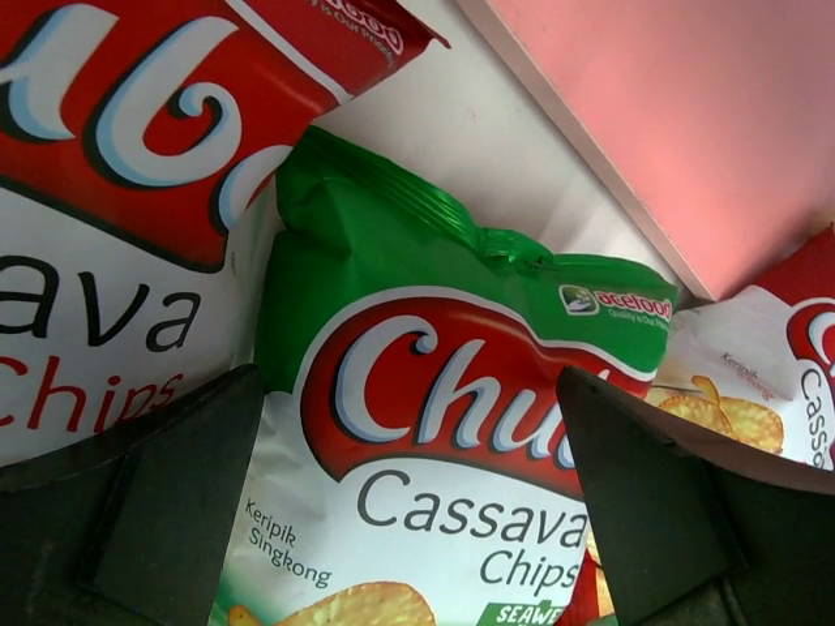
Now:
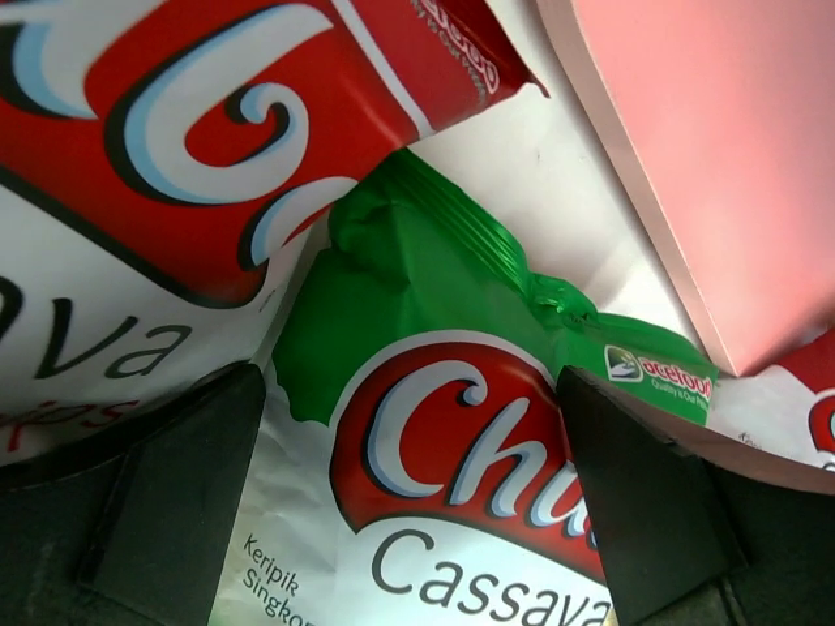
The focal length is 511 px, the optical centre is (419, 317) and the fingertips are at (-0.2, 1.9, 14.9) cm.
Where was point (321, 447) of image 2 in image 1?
[291, 413]
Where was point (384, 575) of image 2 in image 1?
[369, 512]
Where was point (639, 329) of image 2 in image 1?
[596, 264]
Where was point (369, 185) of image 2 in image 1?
[305, 168]
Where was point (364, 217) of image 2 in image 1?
[304, 197]
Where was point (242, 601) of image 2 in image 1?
[250, 556]
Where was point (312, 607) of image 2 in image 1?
[310, 552]
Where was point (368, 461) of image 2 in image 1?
[338, 416]
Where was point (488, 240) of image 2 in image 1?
[428, 203]
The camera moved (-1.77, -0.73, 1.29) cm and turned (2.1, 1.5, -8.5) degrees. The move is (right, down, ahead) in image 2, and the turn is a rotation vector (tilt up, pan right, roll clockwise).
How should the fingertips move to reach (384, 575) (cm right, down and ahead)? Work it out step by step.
Same point in image 1: (369, 512)
Lens distortion: small
With the camera's turn undone = (369, 512) rotated by (-2.1, -1.5, 8.5) degrees = (324, 524)
Parallax in x = 324 − 384 = -60 px
Pixels from centre = 324 − 419 = -95 px
Depth = (focal length × move right − pixels from centre × move ahead) ÷ parallax = (511 × (-1.77) − (-95) × 1.29) ÷ (-60) = (-904.47 − (-122.55)) ÷ (-60) = -781.92 ÷ (-60) = 13.0 cm
Right of the camera = (x − centre x) × depth ÷ focal length = (384 − 419) × 13.0 ÷ 511 = -0.9 cm
Down from the camera = (y − centre y) × depth ÷ focal length = (575 − 317) × 13.0 ÷ 511 = 6.6 cm
From the fingertips = (right, down, depth) − fingertips = (-0.9, 6.6, 13.0) − (-0.2, 1.9, 14.9) = (-0.7, 4.7, -1.9) cm
Would the fingertips close on that exact spot? maybe
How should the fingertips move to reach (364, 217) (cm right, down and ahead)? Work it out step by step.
Same point in image 1: (304, 197)
Lens distortion: small
With the camera's turn undone = (304, 197) rotated by (-2.1, -1.5, 8.5) degrees = (309, 199)
Parallax in x = 309 − 364 = -55 px
Pixels from centre = 309 − 419 = -110 px
Depth = (focal length × move right − pixels from centre × move ahead) ÷ parallax = (511 × (-1.77) − (-110) × 1.29) ÷ (-55) = (-904.47 − (-141.9)) ÷ (-55) = -762.57 ÷ (-55) = 13.9 cm
Right of the camera = (x − centre x) × depth ÷ focal length = (364 − 419) × 13.9 ÷ 511 = -1.5 cm
Down from the camera = (y − centre y) × depth ÷ focal length = (217 − 317) × 13.9 ÷ 511 = -2.7 cm
From the fingertips = (right, down, depth) − fingertips = (-1.5, -2.7, 13.9) − (-0.2, 1.9, 14.9) = (-1.3, -4.6, -1.0) cm
Would the fingertips close on that exact spot? no
